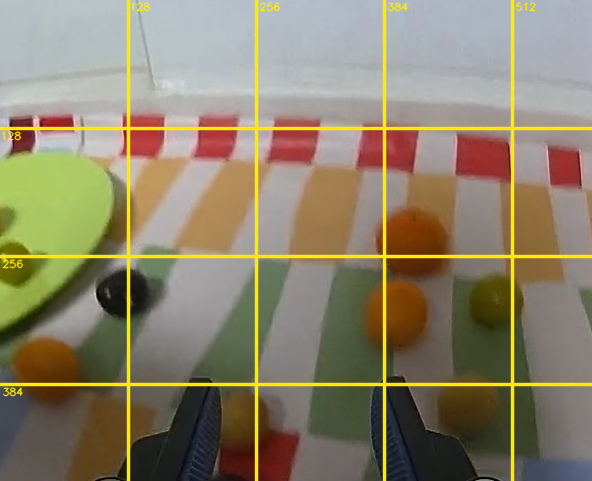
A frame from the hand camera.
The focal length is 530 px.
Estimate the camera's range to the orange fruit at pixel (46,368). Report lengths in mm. 236 millimetres
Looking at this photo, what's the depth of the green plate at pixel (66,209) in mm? 367 millimetres
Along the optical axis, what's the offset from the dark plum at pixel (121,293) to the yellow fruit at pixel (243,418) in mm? -65 millimetres
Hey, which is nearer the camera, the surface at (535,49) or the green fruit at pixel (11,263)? the green fruit at pixel (11,263)
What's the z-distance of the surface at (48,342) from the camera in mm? 245 millimetres
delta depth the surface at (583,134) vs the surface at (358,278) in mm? 67 millimetres
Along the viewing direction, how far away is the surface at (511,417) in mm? 227 millimetres
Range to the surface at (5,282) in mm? 304 millimetres
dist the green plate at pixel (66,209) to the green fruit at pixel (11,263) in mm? 76 millimetres
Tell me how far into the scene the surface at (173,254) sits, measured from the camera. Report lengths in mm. 336 millimetres
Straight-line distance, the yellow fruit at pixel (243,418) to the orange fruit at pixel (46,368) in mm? 104 millimetres
